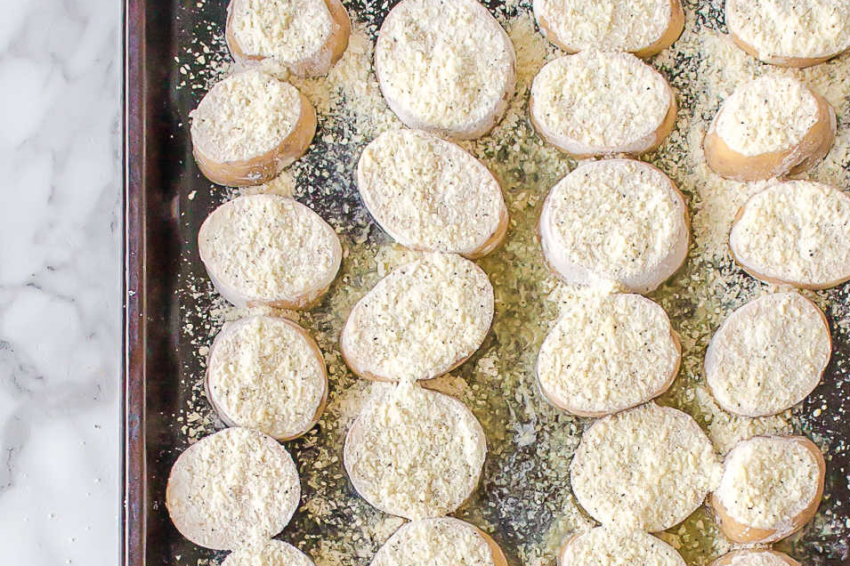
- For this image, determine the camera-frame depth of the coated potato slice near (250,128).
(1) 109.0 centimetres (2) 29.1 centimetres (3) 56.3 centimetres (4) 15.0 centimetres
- (3) 56.3 centimetres
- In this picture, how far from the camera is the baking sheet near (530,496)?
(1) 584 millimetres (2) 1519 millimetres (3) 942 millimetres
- (1) 584 millimetres
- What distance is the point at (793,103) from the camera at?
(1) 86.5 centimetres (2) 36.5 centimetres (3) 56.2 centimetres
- (3) 56.2 centimetres
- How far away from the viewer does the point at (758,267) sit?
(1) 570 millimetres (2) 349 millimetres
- (1) 570 millimetres
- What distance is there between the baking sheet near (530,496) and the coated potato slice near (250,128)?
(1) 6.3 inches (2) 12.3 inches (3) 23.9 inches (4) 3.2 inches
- (1) 6.3 inches
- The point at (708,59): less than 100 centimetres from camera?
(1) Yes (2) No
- (1) Yes
